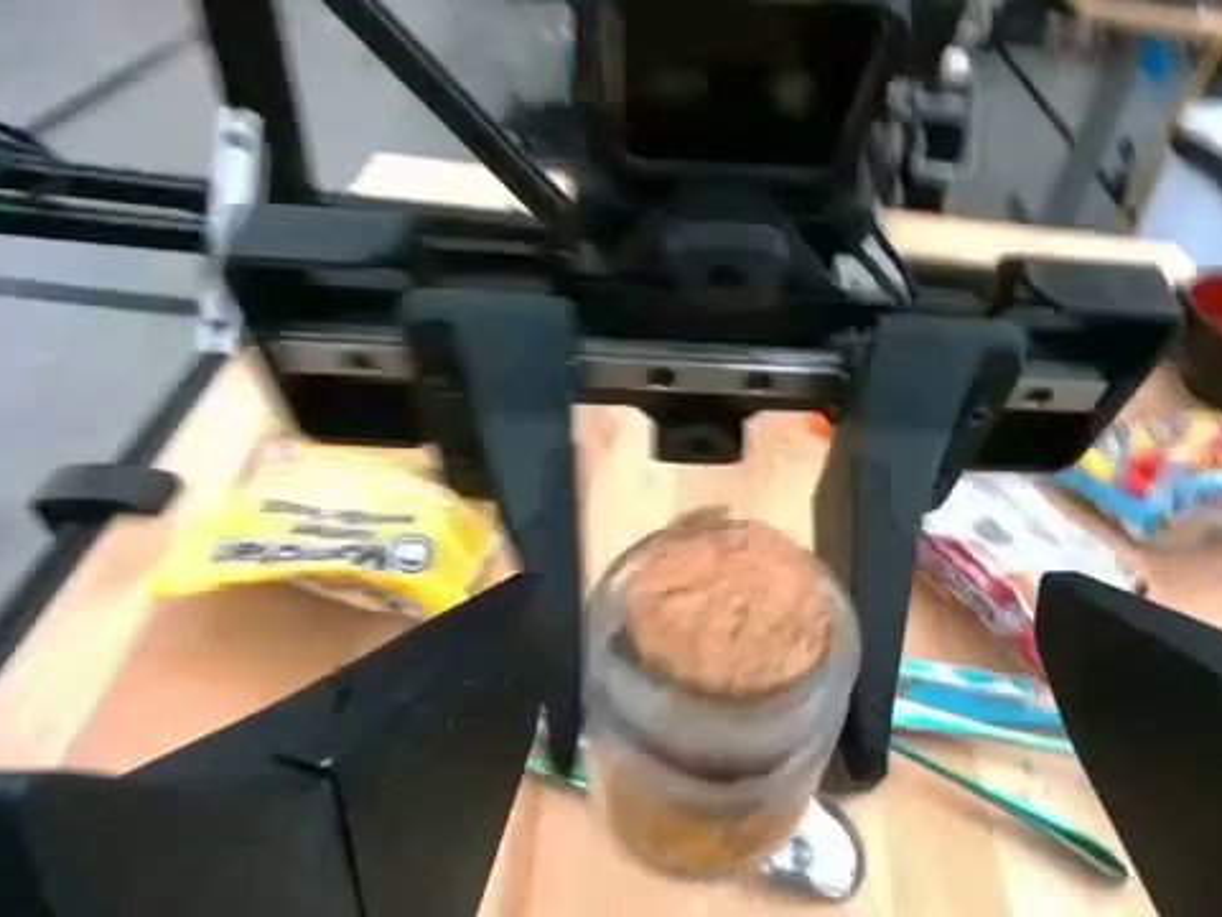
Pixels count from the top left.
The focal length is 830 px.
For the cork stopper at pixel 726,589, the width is 3.0 centimetres.
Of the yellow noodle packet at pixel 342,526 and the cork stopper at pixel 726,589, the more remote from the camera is the yellow noodle packet.
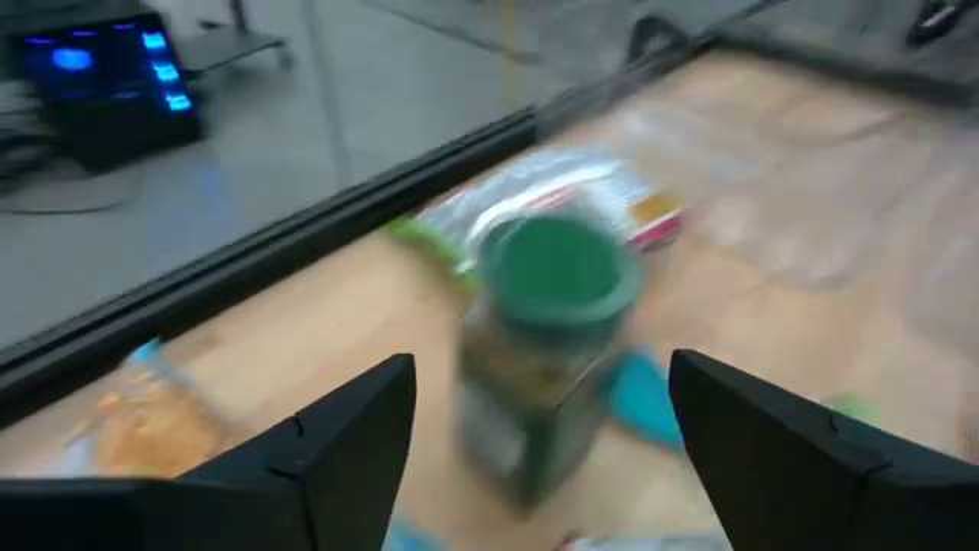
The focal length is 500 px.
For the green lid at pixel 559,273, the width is 4.3 centimetres.
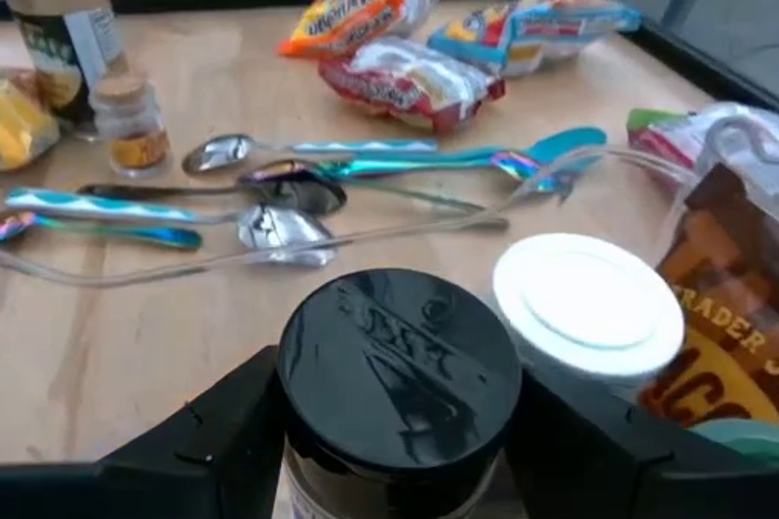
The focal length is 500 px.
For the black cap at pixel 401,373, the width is 4.2 centimetres.
